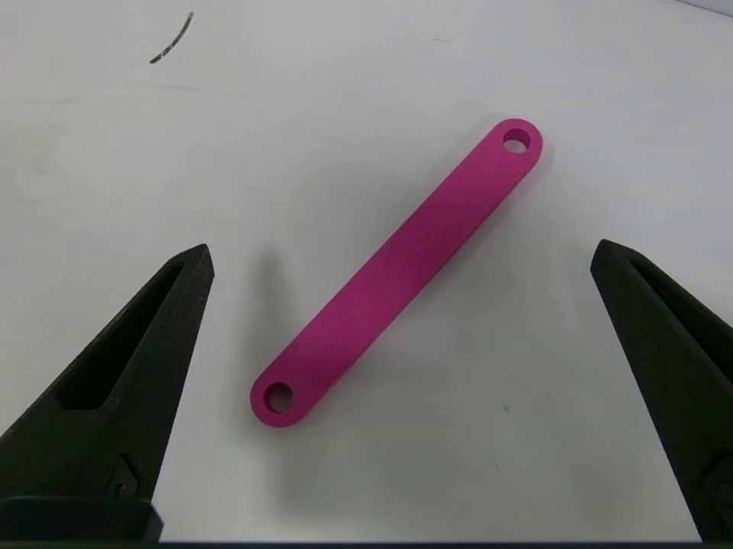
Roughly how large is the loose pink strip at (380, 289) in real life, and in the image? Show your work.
Physical size ≈ 12.6 cm
Endpoints: (259, 420), (533, 126)
Apparent size = √((533 − 259)² + (420 − 126)²) = 402 px
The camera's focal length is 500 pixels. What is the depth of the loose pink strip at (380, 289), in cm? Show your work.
Depth = focal length × physical size ÷ apparent size = 500 × 12.6 ÷ 402 = 15.7 cm
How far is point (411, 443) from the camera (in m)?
0.15
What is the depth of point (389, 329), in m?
0.16
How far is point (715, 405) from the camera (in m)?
0.08
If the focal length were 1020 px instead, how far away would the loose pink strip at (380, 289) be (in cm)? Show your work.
Depth = focal length × physical size ÷ apparent size = 1020 × 12.6 ÷ 402 = 32.0 cm
